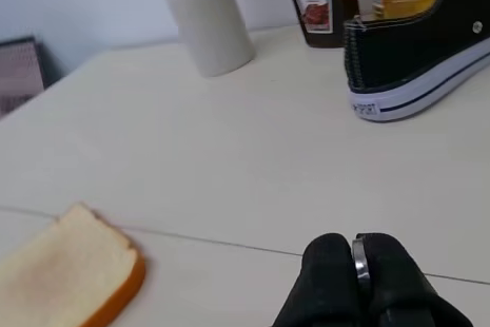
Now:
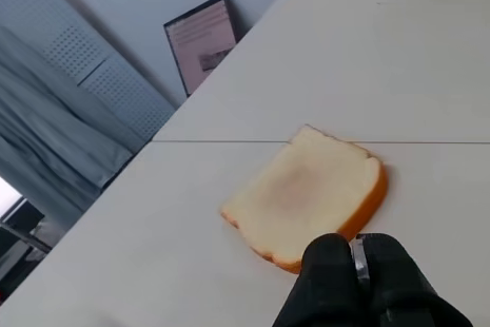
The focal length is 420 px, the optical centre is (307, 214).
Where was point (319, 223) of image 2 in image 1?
[59, 320]
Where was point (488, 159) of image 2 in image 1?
[233, 262]
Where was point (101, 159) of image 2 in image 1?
out of view
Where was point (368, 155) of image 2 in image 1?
[129, 245]
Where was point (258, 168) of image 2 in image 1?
[19, 245]
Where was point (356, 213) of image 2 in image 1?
[100, 311]
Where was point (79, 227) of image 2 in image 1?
out of view
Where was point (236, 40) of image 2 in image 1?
[43, 87]
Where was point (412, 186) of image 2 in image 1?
[164, 283]
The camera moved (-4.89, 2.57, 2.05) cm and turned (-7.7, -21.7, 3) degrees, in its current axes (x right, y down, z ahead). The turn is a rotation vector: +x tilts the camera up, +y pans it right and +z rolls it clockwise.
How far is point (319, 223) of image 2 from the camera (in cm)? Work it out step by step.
In image 1: (59, 320)
Lens distortion: small
With the camera's turn undone = (59, 320) rotated by (7.7, 21.7, -3) degrees = (248, 259)
Parallax in x = 248 - 319 = -71 px
Pixels from centre = 248 - 307 = -59 px
Depth = (focal length * move right - pixels from centre * move ahead) / parallax = (420 * (-4.89) - (-59) * 2.05) / (-71) = (-2053.8 - (-120.95)) / (-71) = -1932.85 / (-71) = 27.2 cm
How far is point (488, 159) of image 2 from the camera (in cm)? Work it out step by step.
In image 1: (233, 262)
Lens distortion: small
With the camera's turn undone = (233, 262) rotated by (7.7, 21.7, -3) degrees = (395, 204)
Parallax in x = 395 - 488 = -93 px
Pixels from centre = 395 - 307 = 88 px
Depth = (focal length * move right - pixels from centre * move ahead) / parallax = (420 * (-4.89) - 88 * 2.05) / (-93) = (-2053.8 - 180.4) / (-93) = -2234.2 / (-93) = 24.0 cm
